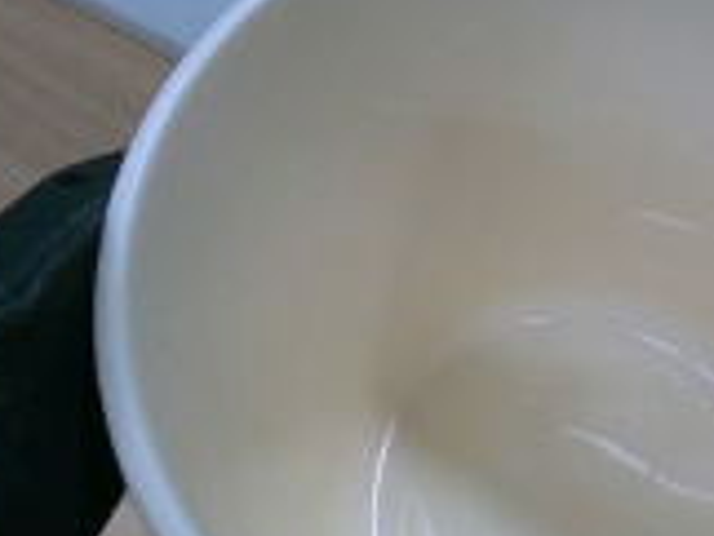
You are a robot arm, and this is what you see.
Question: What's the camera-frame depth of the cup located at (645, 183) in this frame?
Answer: Roughly 11.8 centimetres.

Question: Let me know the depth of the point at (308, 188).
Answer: Roughly 10.0 centimetres.

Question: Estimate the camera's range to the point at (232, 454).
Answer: Roughly 9.0 centimetres.

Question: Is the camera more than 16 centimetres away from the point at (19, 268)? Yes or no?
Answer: No.

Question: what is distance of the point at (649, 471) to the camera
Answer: Roughly 12.5 centimetres.

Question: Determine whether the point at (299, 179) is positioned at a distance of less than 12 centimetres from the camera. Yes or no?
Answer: Yes.

